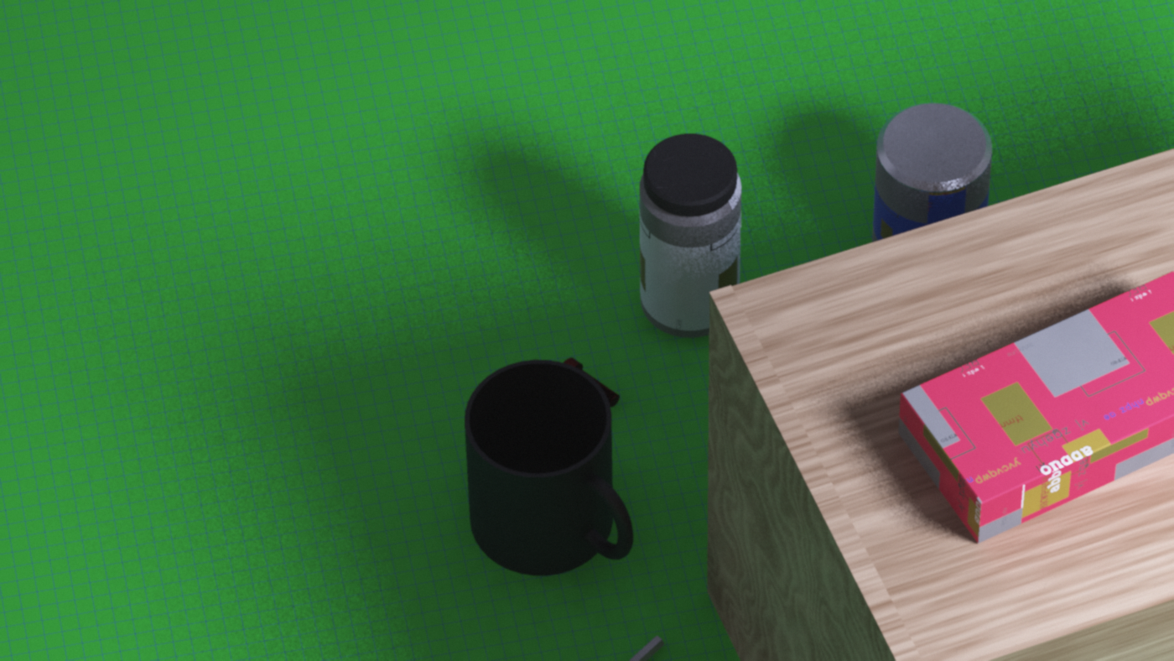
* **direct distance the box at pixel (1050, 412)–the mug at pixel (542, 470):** 0.49m
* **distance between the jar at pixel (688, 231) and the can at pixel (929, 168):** 0.16m
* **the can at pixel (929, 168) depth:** 3.29m
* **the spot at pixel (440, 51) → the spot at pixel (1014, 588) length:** 0.80m
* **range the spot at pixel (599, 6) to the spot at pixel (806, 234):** 0.24m
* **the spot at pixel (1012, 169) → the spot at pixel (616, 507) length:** 0.43m
